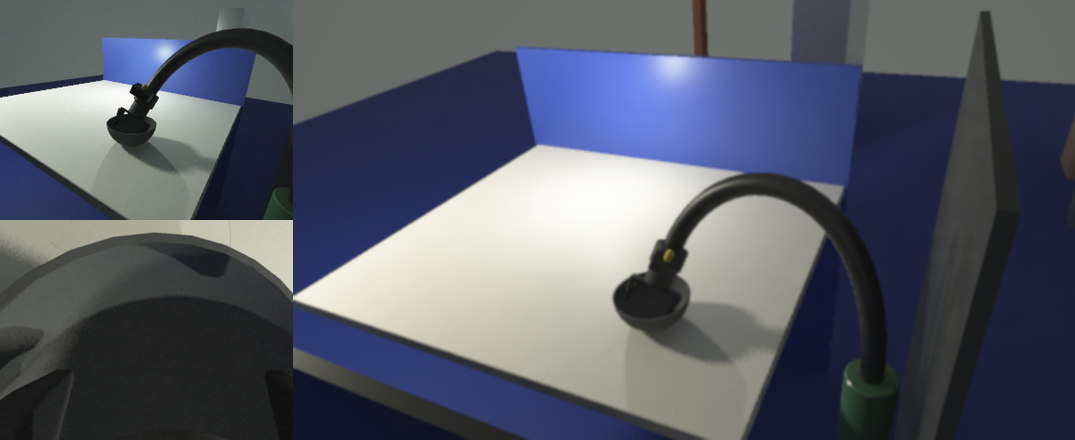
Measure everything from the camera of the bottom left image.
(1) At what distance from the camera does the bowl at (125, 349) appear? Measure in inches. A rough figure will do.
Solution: 7 inches
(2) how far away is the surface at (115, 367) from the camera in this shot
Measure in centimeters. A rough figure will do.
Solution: 17 centimeters
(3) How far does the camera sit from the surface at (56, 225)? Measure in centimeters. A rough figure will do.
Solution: 16 centimeters
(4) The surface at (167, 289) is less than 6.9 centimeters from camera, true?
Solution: nope
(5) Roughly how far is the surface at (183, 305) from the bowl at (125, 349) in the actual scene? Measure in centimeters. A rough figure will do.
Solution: 4 centimeters
